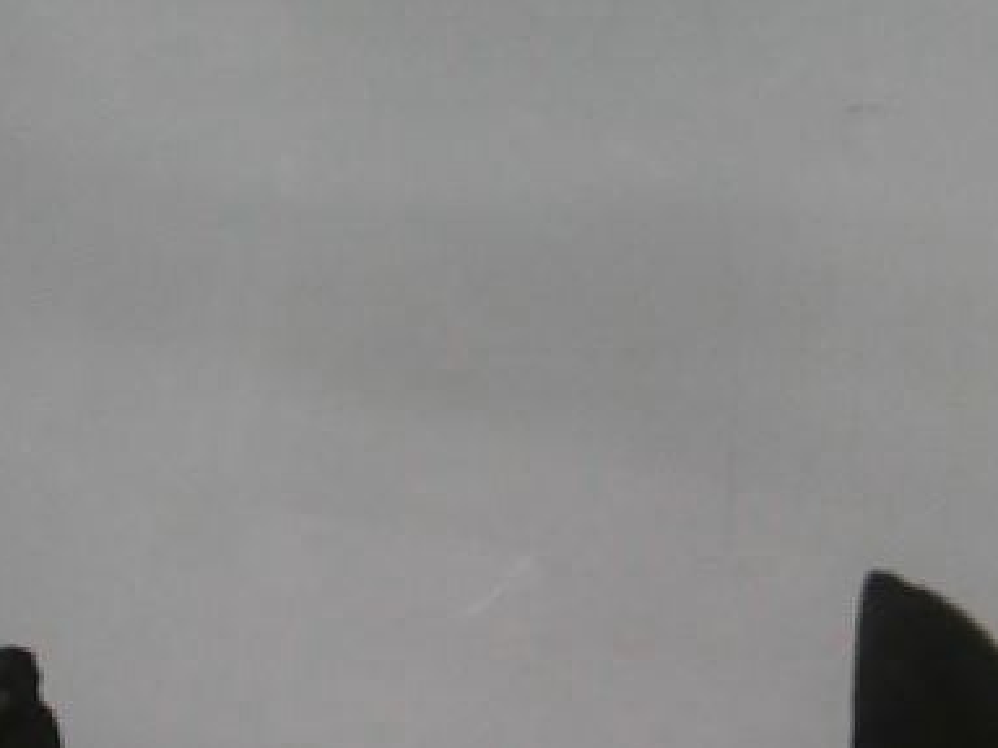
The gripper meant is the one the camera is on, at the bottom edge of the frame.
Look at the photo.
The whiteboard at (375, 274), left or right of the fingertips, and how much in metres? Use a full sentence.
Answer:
Measured left/right from the fingertips, the whiteboard at (375, 274) sits 0.021 m to the left.
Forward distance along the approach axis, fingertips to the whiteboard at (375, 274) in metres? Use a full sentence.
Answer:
The along-axis distance from the fingertips to the whiteboard at (375, 274) works out to 0.220 m.
